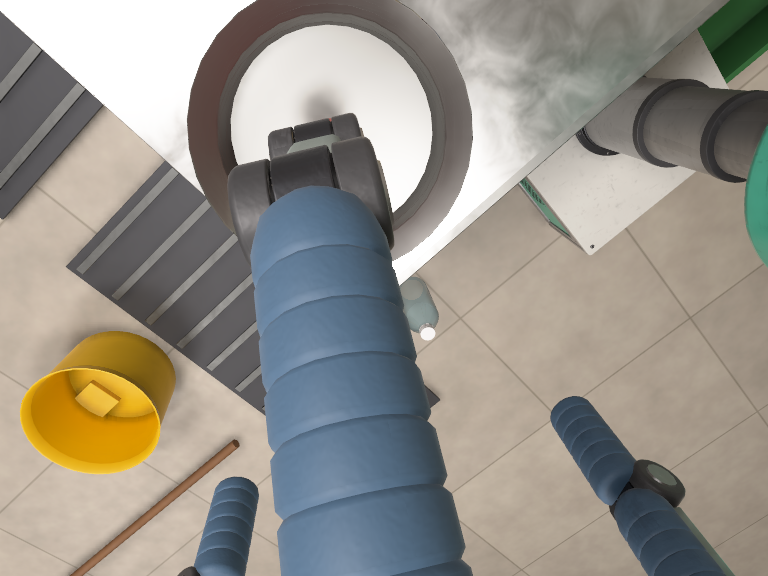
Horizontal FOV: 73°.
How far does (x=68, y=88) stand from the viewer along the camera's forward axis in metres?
1.345

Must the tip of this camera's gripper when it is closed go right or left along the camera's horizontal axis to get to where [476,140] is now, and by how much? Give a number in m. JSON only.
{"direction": "right", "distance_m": 0.122}

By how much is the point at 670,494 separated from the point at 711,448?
2.441 metres

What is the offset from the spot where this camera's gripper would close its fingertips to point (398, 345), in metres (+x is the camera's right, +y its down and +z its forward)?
(0.002, -0.022, -0.125)

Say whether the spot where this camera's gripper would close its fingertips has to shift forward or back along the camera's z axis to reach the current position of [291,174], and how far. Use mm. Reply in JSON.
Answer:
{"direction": "back", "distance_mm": 114}

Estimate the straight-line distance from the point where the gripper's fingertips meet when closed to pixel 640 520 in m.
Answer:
0.085

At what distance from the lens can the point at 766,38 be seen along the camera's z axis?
4.394ft

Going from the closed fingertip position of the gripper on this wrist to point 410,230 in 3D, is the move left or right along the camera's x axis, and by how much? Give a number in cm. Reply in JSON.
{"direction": "right", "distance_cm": 3.5}

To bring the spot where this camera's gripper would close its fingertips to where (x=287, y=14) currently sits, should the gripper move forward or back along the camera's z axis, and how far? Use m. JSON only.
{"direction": "forward", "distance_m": 0.388}

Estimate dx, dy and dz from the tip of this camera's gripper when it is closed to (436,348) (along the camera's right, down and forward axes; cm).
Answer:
(18.4, 18.4, 162.9)

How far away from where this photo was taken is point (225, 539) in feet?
0.527

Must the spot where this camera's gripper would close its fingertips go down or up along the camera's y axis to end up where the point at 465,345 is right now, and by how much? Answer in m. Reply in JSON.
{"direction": "down", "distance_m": 0.174}

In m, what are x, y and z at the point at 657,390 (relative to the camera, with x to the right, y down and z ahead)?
(1.050, 0.394, 1.980)

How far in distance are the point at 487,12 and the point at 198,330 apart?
1.342 meters

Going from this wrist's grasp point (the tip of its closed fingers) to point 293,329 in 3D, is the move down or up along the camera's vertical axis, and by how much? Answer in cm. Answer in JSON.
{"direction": "up", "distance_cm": 2.4}

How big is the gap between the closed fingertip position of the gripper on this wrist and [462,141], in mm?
503

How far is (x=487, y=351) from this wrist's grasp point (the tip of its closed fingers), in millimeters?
1707

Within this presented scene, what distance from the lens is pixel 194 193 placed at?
148.7cm

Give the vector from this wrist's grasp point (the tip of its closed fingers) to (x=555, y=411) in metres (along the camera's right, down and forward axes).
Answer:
(0.061, 0.016, 0.010)

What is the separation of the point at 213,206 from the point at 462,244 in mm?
1135
